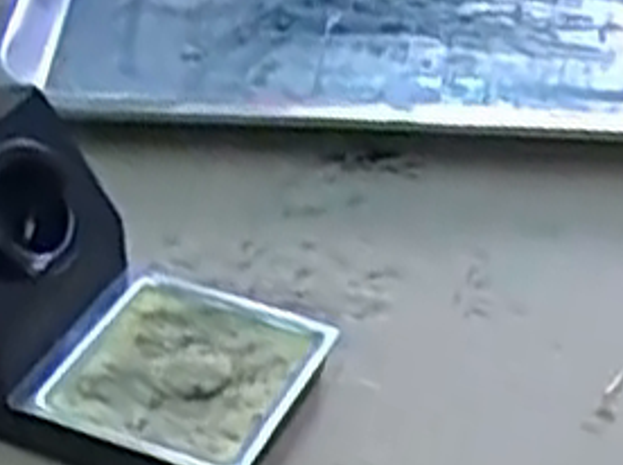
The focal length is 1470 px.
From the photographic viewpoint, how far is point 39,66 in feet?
1.880

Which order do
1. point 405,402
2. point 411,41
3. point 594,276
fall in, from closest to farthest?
point 405,402 → point 594,276 → point 411,41

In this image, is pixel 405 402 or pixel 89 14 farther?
pixel 89 14

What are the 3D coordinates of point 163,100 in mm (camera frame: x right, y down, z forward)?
(-55, -49, 555)

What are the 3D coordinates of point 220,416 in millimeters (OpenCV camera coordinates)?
(-26, 52, 412)

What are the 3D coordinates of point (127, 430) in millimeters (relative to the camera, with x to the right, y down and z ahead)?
(-51, 55, 408)

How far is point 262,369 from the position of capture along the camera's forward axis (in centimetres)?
42.8

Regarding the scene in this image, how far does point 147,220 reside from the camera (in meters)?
0.507

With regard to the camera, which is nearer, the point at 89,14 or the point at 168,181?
the point at 168,181

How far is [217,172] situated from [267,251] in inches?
1.75

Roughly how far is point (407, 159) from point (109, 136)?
107 millimetres

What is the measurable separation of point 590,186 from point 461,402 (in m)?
0.112

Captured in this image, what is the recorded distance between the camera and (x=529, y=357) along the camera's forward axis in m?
0.466

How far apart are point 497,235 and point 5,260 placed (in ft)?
0.561

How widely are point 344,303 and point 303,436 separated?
6.1 cm

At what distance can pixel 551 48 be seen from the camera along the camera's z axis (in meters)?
0.596

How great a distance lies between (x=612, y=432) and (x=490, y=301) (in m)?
0.067

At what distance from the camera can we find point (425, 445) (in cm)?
42.7

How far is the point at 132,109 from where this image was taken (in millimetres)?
548

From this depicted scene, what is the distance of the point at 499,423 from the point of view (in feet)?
1.442

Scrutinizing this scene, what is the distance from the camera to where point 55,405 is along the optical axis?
1.357 feet

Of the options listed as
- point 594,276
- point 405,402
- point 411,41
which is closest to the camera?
point 405,402
